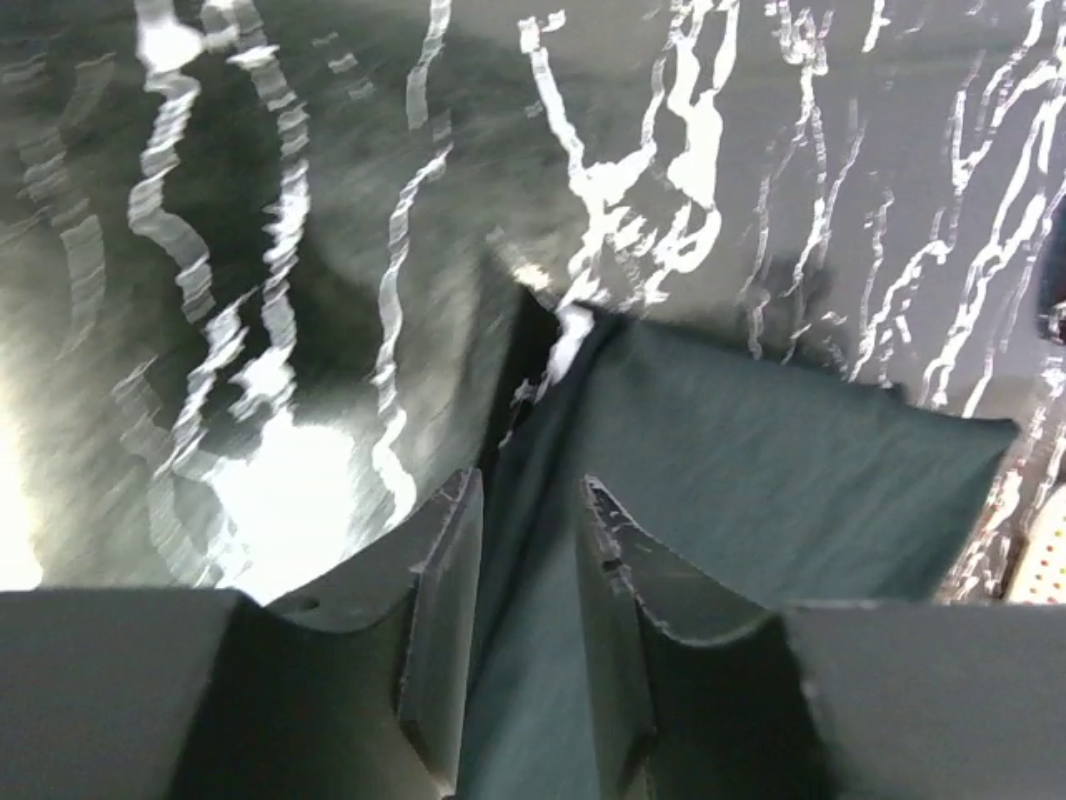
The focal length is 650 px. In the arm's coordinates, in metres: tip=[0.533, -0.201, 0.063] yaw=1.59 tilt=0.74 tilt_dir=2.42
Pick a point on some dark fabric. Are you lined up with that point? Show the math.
Dark fabric: pixel (797, 482)
Going straight down, the gripper lands at: (444, 425)
Error right in the image ≈ 0.145 m
Error up in the image ≈ -0.047 m
Image right, in the arm's axes = (cos(yaw), sin(yaw)) = (cos(1.59), sin(1.59)) = (-0.019, 1.000)
Image up, in the arm's axes = (-sin(yaw), cos(yaw)) = (-1.000, -0.019)
Move = error right × image right + error up × image up = 0.145 × (-0.019, 1.000) + (-0.047) × (-1.000, -0.019) = (0.044, 0.146) m
Target = tip + move = (0.533, -0.201) + (0.044, 0.146) = (0.577, -0.055) m
Distance to move = √(0.044² + 0.146²) = 0.152 m
Lined up (within 0.02 m)? 0.152 ≥ 0.02, so no
